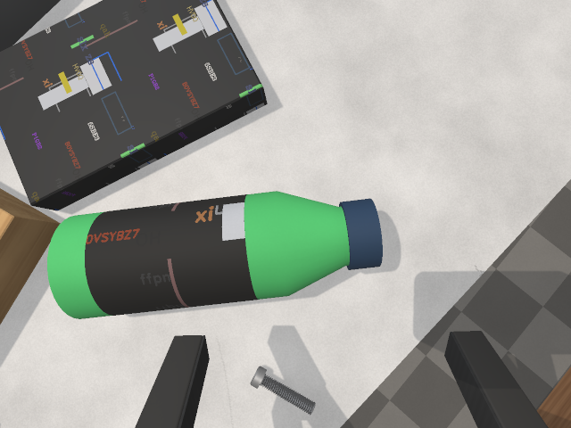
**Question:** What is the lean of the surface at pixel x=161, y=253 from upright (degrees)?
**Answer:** roughly 90 degrees

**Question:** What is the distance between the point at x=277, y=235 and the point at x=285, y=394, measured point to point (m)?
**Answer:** roughly 0.081 metres

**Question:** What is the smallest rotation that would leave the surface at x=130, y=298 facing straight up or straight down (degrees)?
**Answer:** roughly 43 degrees

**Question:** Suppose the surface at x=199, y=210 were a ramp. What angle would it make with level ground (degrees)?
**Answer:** roughly 44 degrees

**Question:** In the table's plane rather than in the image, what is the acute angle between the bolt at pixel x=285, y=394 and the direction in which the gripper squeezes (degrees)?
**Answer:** roughly 29 degrees

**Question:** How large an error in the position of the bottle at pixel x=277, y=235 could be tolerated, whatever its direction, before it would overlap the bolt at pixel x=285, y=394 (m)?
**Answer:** roughly 0.035 metres

